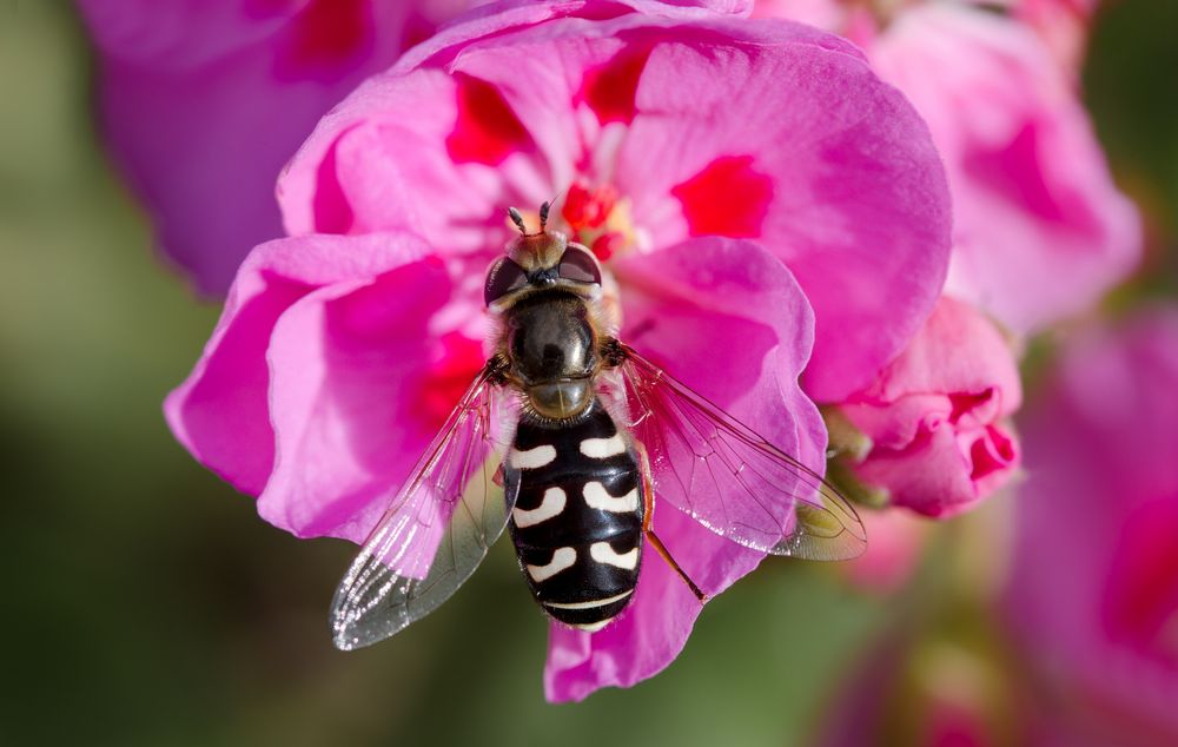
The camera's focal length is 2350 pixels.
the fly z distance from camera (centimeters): 8
